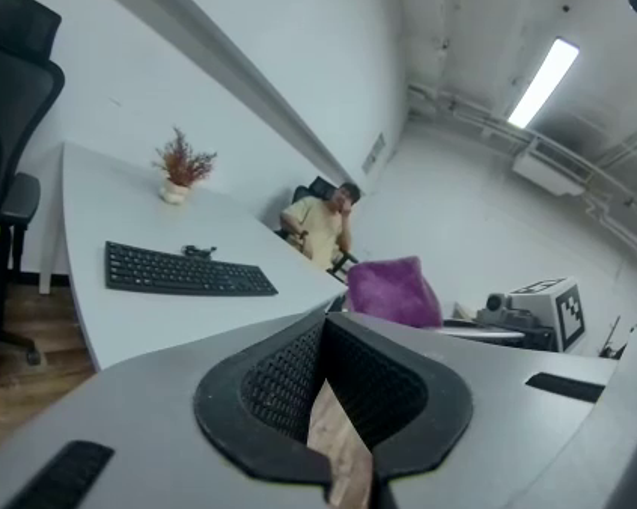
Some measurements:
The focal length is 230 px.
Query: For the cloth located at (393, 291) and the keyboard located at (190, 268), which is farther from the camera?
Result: The keyboard.
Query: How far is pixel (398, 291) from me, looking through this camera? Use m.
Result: 0.199m.
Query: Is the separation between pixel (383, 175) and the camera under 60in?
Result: Nope.
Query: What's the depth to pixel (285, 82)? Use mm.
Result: 1049mm.
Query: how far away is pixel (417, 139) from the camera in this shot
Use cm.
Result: 317.1cm.
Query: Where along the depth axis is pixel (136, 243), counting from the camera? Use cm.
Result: 47.1cm.
